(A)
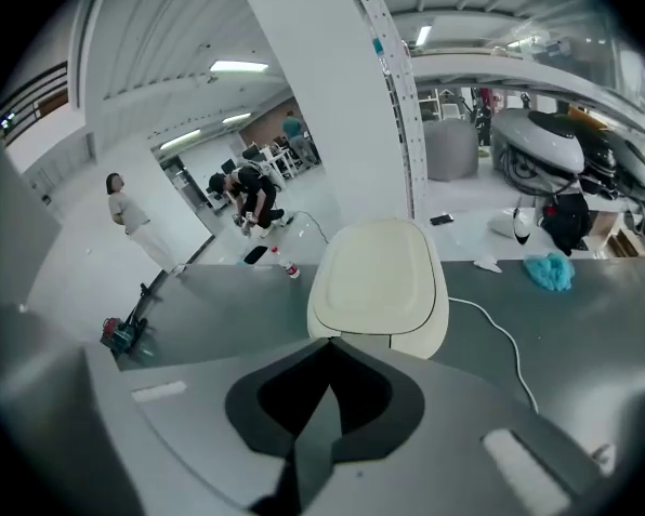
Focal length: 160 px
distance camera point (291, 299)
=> Roughly 782mm.
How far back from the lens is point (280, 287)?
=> That's 870mm.
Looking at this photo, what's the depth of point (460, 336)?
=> Roughly 376mm from the viewpoint.
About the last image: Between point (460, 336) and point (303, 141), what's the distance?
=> They're about 4742mm apart.
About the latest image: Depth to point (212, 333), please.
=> Roughly 815mm.
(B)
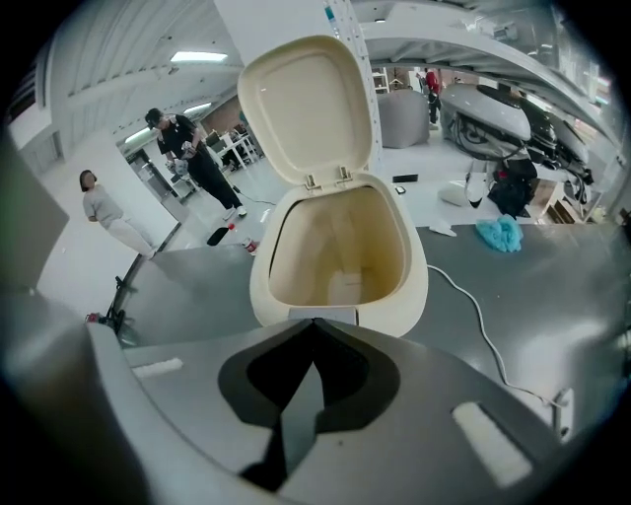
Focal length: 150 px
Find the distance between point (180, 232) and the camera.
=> That's 2431mm.
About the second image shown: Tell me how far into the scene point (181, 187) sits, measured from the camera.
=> Roughly 3954mm from the viewpoint.
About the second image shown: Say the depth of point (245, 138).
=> Somewhere near 3349mm.
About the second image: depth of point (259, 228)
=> 1461mm from the camera.
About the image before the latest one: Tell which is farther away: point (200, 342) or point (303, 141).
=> The farther one is point (303, 141).
